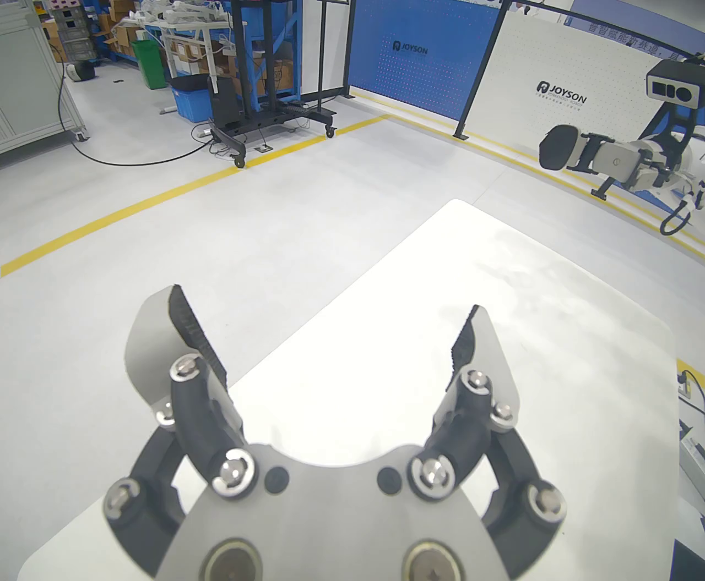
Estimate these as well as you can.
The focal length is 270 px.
From the viewpoint of this photo, the point at (569, 480) is 0.32 metres away.
From the viewpoint of this photo, the point at (448, 532) is 0.05 metres away.
From the viewpoint of this photo, the point at (63, 170) is 1.73 metres away.
From the viewpoint of this photo, the point at (451, 64) is 2.44 metres away.
From the viewpoint of this photo, the point at (598, 34) is 1.67 metres away.
